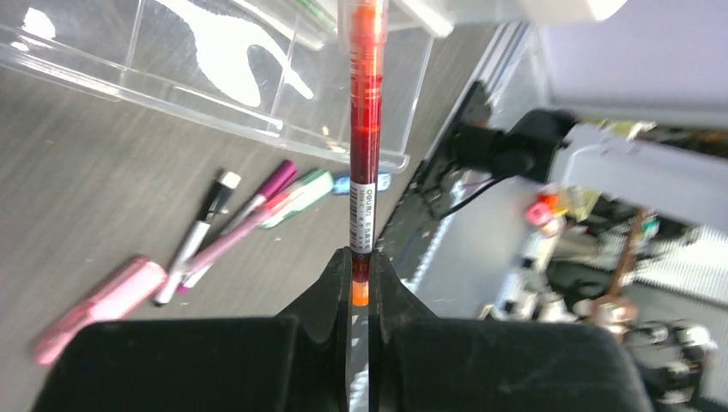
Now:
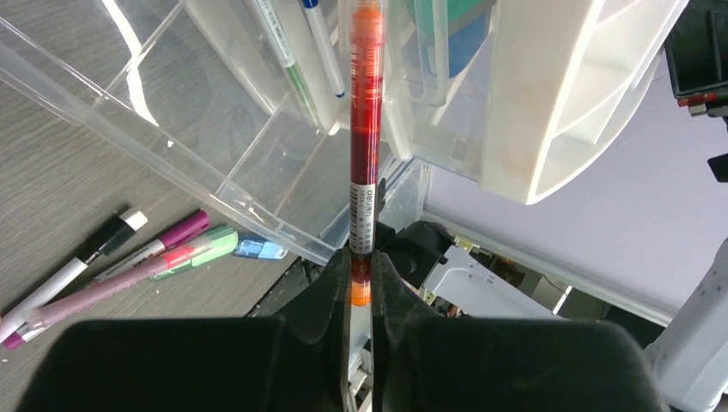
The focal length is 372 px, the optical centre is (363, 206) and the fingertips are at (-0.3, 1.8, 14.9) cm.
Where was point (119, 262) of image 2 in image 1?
[235, 217]
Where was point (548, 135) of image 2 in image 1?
out of view
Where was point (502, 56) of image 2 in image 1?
out of view
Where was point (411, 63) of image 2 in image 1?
out of view
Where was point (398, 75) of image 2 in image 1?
out of view
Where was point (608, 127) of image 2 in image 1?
out of view
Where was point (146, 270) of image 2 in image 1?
[254, 220]
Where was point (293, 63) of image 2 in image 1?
out of view
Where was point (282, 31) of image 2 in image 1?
out of view
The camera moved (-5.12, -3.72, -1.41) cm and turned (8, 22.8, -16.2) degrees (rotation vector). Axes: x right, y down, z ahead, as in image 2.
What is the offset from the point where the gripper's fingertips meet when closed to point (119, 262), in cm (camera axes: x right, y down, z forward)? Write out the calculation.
Same point in image 1: (235, 217)
Lens distortion: small
Without the rotation = (235, 217) rotated by (-8, -22.8, 16.2) degrees = (25, 208)
Shift in x = 25 − 119 = -94 px
Pixels from centre = 25 − 363 = -338 px
Depth = (focal length × move right − pixels from centre × move ahead) ÷ shift = (372 × (-5.12) − (-338) × (-1.41)) ÷ (-94) = (-1904.64 − 476.58) ÷ (-94) = -2381.22 ÷ (-94) = 25.3 cm
Right of the camera ≈ -16.8 cm
Down from the camera ≈ 3.9 cm
Offset = (right, down, depth) − fingertips = (-16.8, 3.9, 25.3) − (-0.3, 1.8, 14.9) = (-16.5, 2.1, 10.4) cm
Between the fingers? no
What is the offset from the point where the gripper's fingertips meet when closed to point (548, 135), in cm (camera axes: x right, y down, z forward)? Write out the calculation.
Same point in image 1: out of view, so can't triangulate
Depth by eye ≈ 16.4 cm
Right of the camera = (x − centre x) × depth ÷ focal length = (548 − 363) × 16.4 ÷ 372 = 8.2 cm
Down from the camera = (y − centre y) × depth ÷ focal length = (135 − 206) × 16.4 ÷ 372 = -3.1 cm
Offset = (right, down, depth) − fingertips = (8.2, -3.1, 16.4) − (-0.3, 1.8, 14.9) = (8.5, -4.9, 1.5) cm
Between the fingers? no
